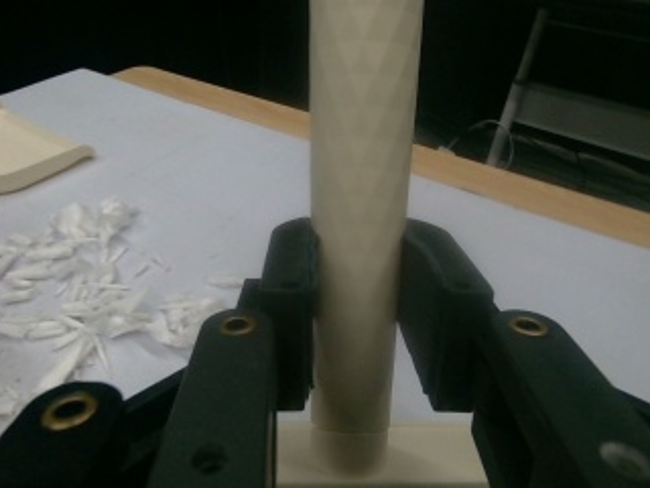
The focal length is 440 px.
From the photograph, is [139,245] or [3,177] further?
[3,177]

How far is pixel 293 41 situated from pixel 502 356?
180.8 cm

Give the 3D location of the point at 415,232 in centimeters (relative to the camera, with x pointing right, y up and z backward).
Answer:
(2.0, 0.2, -9.6)

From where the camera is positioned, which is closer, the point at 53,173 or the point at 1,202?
the point at 1,202

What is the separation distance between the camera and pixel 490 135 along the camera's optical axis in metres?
1.65

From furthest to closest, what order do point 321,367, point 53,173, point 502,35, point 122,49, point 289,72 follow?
point 289,72
point 502,35
point 122,49
point 53,173
point 321,367

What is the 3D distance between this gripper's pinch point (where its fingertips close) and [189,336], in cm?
18.8

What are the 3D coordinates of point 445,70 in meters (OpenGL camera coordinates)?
(0.459, 0.660, -1.678)

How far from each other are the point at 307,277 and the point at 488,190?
399mm

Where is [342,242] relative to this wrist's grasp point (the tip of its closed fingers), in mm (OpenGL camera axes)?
(-4, 7, 20)

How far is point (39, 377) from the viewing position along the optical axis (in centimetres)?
24.2

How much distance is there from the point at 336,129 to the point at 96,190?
361mm

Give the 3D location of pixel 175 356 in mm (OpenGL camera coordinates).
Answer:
(-88, -66, -259)

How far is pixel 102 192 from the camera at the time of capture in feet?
1.26

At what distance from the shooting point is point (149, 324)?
0.28 m

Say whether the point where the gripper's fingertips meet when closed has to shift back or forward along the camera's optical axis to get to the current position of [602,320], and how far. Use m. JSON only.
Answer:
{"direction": "forward", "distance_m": 0.186}

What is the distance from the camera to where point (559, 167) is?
5.236 feet

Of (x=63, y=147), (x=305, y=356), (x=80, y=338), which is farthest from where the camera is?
(x=63, y=147)

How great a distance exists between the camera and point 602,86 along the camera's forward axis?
4.468 ft

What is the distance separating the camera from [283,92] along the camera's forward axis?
1812 mm

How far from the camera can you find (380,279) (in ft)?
0.31

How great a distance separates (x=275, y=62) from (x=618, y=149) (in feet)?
4.15

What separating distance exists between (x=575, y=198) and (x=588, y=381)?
1.427 ft

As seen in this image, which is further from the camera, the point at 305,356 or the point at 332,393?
the point at 332,393

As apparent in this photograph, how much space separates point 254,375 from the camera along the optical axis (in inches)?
2.43

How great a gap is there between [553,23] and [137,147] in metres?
1.38

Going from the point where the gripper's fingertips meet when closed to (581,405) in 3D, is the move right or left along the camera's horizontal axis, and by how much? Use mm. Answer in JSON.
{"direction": "right", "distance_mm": 25}
